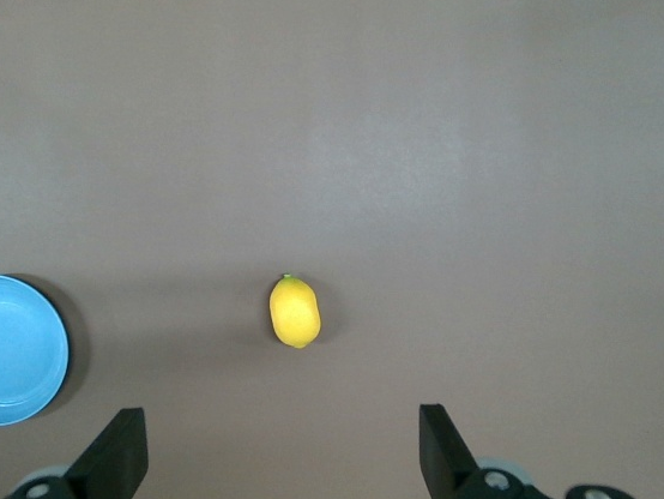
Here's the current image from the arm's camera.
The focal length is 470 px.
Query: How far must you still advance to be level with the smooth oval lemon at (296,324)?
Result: That'd be 39 cm.
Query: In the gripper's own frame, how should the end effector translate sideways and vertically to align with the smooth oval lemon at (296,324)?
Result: The gripper should go 1 cm left and 8 cm down.
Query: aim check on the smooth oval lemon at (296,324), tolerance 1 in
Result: Nope.
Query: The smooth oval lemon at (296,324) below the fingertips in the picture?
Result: Nope.
